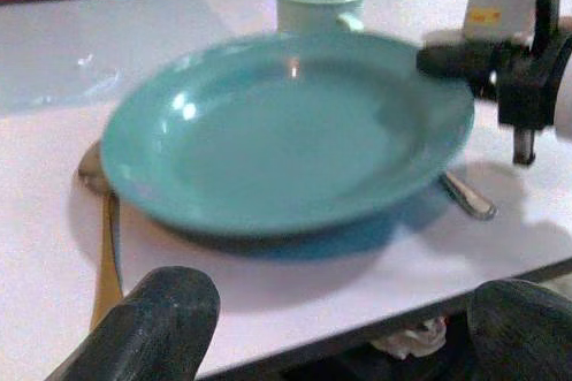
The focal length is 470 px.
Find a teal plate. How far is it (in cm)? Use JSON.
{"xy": [267, 136], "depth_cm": 32.2}
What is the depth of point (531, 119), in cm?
25.8
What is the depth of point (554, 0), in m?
0.244
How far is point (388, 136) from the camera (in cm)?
30.9
